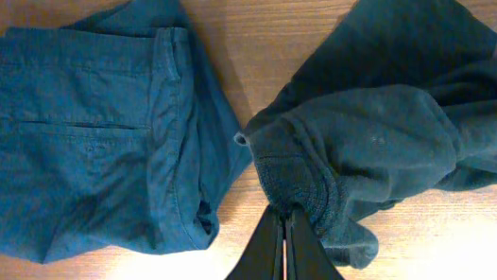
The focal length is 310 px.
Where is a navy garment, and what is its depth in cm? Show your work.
Location: (118, 161)
Endpoints: (103, 12), (121, 246)
Apparent size = sqrt((121 - 103)^2 + (246 - 12)^2) = 235 px
True size ≈ 24.1 cm
Distance from the camera = focal length * true size / apparent size = 310 * 24.1 / 235 = 31.8 cm
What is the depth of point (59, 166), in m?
0.312
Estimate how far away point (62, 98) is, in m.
0.314
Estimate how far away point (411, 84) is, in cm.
30.2
